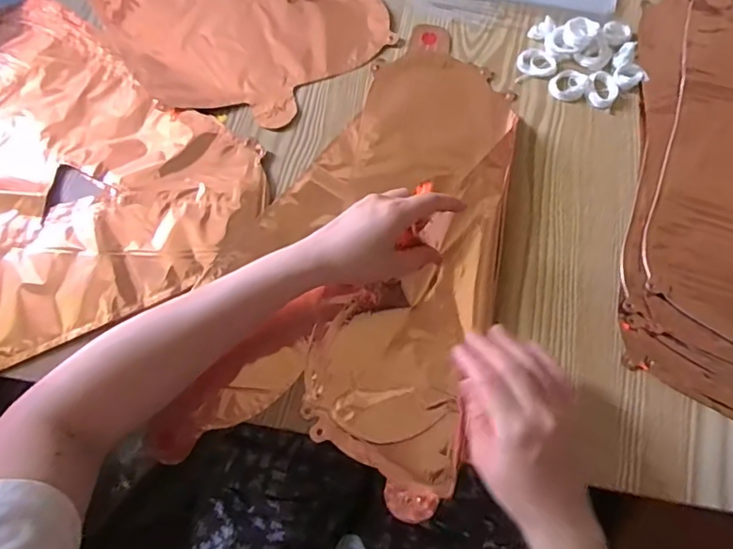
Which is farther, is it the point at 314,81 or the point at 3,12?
the point at 3,12

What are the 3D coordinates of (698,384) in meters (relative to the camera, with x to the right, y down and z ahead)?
(0.264, 0.087, 0.409)

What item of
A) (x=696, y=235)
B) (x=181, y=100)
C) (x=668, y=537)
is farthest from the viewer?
(x=668, y=537)

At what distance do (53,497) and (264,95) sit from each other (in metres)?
0.384

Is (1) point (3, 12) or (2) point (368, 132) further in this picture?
(1) point (3, 12)

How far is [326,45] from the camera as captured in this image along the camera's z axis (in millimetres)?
546

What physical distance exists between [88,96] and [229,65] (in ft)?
0.469

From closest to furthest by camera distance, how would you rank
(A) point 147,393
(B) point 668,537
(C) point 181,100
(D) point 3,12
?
(A) point 147,393 → (C) point 181,100 → (D) point 3,12 → (B) point 668,537

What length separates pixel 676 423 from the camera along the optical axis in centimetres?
40.4

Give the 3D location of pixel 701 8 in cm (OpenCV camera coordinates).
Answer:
(34.0, -26.9, 51.5)

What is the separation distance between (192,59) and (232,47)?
0.043m

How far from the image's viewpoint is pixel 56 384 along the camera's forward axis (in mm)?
363

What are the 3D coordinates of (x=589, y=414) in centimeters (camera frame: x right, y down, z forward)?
(17.5, 10.9, 40.7)

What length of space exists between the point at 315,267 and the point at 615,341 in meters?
0.250

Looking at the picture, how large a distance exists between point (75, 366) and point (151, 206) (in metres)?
0.178

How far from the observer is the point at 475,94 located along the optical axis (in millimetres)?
509

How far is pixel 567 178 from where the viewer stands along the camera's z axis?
47.9 centimetres

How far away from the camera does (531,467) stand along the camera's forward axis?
33.4cm

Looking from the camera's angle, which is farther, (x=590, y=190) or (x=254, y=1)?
(x=254, y=1)

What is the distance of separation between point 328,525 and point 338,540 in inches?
0.90

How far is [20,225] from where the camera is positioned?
0.494 m

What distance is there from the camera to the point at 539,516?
0.339m

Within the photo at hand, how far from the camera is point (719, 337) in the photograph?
41.5cm
